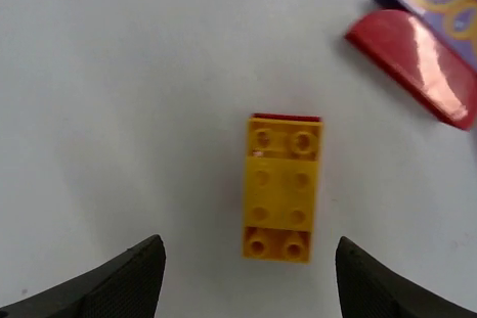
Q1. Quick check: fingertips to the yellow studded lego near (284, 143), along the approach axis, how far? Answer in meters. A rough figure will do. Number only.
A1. 0.04

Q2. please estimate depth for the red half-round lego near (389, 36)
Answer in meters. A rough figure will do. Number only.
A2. 0.15

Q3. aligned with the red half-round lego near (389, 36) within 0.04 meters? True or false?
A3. false

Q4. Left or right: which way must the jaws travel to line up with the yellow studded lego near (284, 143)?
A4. right

